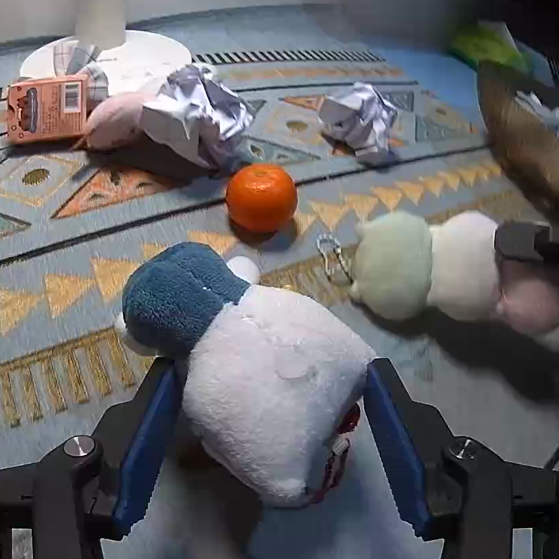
Is the blue hat narrow enough for a parallel gripper with a 1.6 cm stroke? Return JSON. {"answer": false}
Imagine someone sliding the orange at (x=262, y=196) over to the brown basket at (x=549, y=146). Right or left, in the image? Return JSON. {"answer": "right"}
Is a gripper opening of 9 cm too small to fit around the orange at (x=262, y=196)? Return JSON. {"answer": false}
Using the orange at (x=262, y=196) as the anchor, which vertical direction in the image is the pink card pack? Answer up or down. Return JSON. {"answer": "up"}
Seen from the wrist camera, is moving the pink card pack toward the blue hat a move to the right or to the left? Return JSON. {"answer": "right"}
